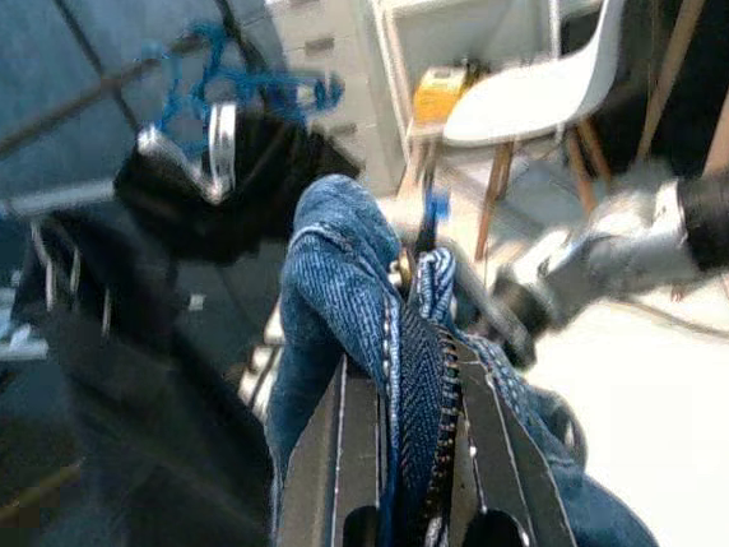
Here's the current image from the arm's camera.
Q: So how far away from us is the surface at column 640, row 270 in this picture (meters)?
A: 0.325 meters
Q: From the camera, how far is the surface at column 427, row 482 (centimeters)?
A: 7.5 centimeters
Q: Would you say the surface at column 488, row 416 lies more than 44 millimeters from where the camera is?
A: Yes
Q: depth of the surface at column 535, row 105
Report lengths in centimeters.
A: 102.2 centimeters
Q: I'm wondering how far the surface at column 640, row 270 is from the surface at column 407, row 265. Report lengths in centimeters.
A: 27.2 centimeters
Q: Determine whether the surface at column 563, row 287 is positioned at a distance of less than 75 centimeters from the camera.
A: Yes
